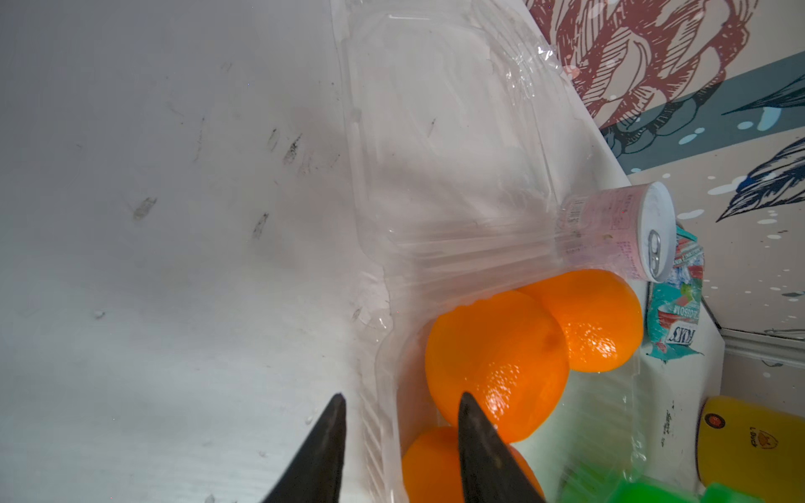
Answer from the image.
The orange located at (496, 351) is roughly 7 centimetres across.
